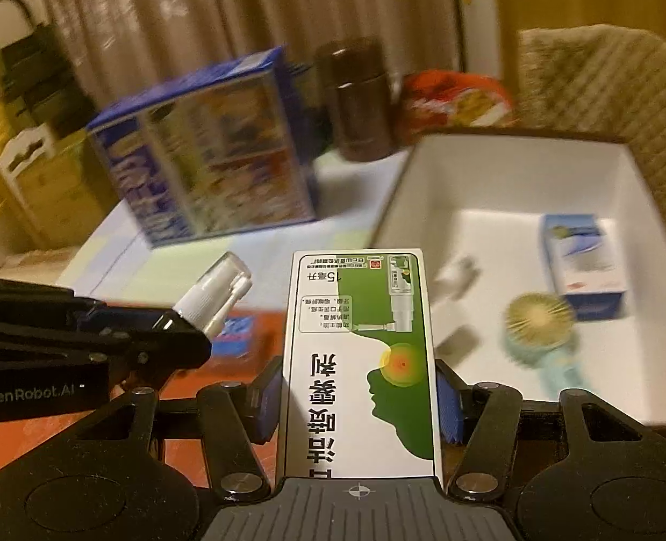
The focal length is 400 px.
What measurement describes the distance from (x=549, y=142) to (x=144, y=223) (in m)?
0.55

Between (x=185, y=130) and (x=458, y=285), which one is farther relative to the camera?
(x=185, y=130)

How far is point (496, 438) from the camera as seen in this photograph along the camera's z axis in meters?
0.07

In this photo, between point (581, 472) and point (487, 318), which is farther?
point (487, 318)

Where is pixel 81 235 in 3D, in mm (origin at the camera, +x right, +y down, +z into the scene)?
(-930, -127, 1281)

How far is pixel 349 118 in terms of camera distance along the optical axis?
601 millimetres

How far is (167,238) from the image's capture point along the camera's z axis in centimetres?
57.8

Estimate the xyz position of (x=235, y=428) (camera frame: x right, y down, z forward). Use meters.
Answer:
(-0.020, 0.032, 0.076)

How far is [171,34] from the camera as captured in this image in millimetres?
1413

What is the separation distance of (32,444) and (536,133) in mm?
691

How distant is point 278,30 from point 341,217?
1.18m

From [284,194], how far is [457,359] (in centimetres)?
30.2

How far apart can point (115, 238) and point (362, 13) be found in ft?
3.80

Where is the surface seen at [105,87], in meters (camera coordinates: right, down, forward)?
(-1.154, -0.908, 1.645)

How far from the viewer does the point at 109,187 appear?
4.109 ft

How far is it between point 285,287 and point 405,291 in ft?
1.12

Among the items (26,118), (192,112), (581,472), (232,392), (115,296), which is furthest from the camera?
(26,118)

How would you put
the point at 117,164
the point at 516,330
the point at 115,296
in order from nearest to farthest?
the point at 516,330 → the point at 117,164 → the point at 115,296

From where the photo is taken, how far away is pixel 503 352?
0.33m

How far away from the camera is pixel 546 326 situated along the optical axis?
299mm

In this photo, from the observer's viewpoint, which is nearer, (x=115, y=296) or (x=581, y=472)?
(x=581, y=472)

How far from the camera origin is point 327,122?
65.4cm

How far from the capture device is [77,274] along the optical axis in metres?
0.60
